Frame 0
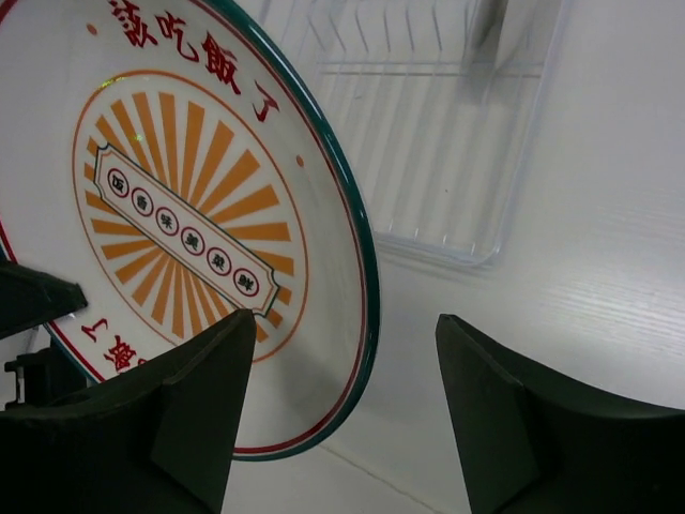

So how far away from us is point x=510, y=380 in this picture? It's 8.5 cm away.
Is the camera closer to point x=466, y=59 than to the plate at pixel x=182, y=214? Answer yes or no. No.
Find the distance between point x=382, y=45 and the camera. Approximately 50.8 cm.
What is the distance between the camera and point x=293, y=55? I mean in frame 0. Its depth is about 57.5 cm.
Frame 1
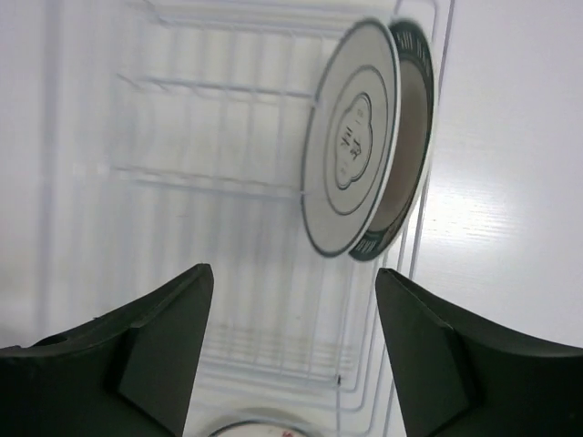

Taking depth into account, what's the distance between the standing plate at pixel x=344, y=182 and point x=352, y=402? 27.3 cm
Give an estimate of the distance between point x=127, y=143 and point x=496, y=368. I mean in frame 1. Around 42.2 cm, point to point.
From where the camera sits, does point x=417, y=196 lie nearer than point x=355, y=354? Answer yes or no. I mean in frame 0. No.
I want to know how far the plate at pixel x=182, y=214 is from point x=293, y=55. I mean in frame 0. Roughly 48.5 cm.
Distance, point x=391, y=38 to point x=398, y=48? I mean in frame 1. Best guess: 2.4 cm.
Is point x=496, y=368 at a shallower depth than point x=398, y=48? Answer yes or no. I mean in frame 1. Yes.
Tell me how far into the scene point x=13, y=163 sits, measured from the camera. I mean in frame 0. It's 18.7 cm away.
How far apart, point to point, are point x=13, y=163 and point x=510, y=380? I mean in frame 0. Somewhere around 22.1 cm.
